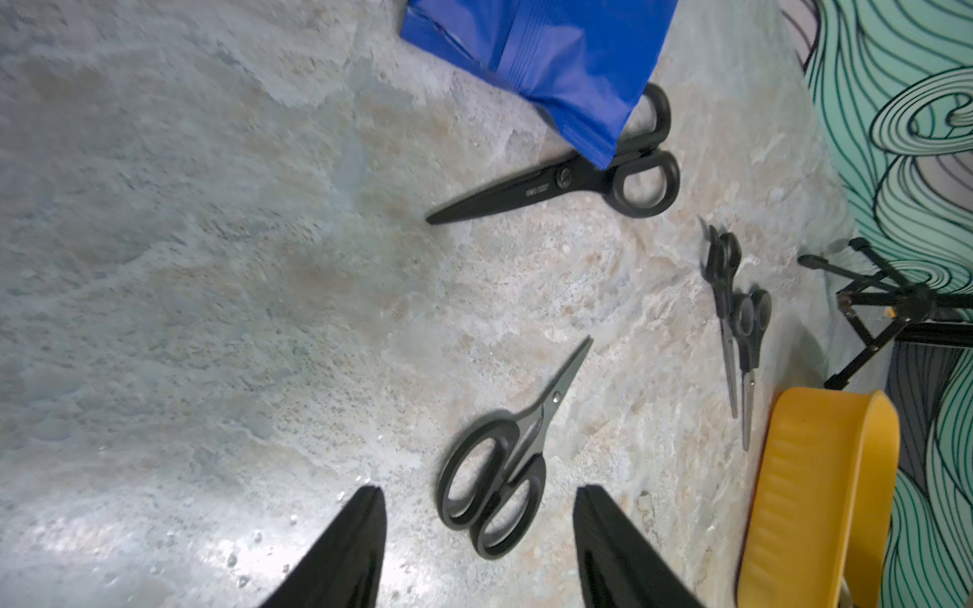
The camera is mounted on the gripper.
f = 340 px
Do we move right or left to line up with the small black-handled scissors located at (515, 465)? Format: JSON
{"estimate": "right"}

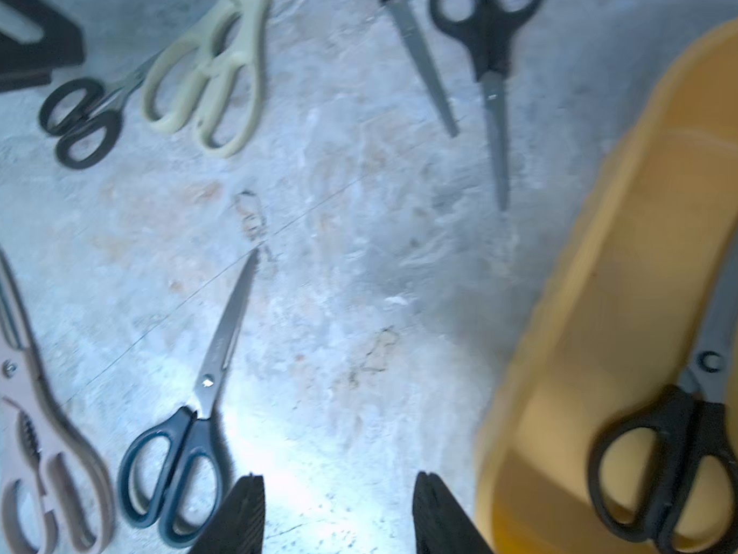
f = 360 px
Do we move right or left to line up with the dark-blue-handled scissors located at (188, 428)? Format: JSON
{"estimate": "left"}

